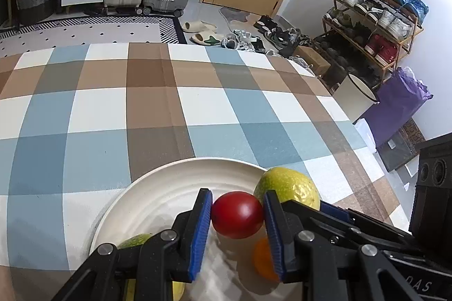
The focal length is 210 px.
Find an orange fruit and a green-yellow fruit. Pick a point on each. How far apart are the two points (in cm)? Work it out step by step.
Orange fruit: at (263, 264), depth: about 13.5 cm
Green-yellow fruit: at (290, 185), depth: about 13.4 cm
Difference in the image plane: about 6.3 cm
Depth difference = 13.5 - 13.4 = 0.1 cm
Straight-line distance = sqrt(difference in the image plane^2 + depth difference^2) = sqrt(6.3^2 + 0.1^2) = 6.3 cm
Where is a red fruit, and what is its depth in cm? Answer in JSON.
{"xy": [236, 213], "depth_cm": 11.0}
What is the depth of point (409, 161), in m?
1.091
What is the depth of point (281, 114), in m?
0.300
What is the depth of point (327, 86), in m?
1.452
